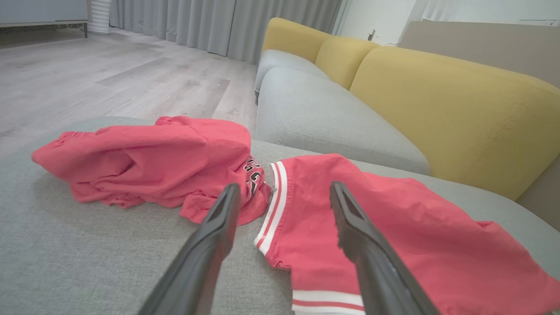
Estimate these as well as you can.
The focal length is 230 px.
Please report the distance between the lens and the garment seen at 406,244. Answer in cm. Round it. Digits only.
27
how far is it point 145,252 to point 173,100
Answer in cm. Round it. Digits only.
148
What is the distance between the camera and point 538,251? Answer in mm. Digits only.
355
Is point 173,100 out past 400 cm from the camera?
no
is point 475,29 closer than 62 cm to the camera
no
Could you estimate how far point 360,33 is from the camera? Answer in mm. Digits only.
2470
